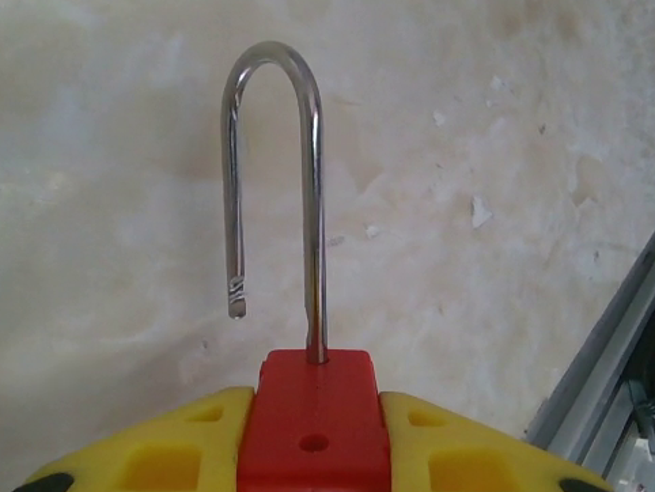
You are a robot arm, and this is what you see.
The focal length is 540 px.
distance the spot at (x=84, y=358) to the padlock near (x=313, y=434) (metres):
0.059
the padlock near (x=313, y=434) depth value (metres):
0.073
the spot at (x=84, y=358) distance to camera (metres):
0.108
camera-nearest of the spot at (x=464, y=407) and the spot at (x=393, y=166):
spot at (x=393, y=166)
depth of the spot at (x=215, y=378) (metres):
0.130
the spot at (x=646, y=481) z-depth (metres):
0.342
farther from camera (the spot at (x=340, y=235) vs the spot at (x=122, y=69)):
spot at (x=340, y=235)
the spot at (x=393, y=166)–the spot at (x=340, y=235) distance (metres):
0.034
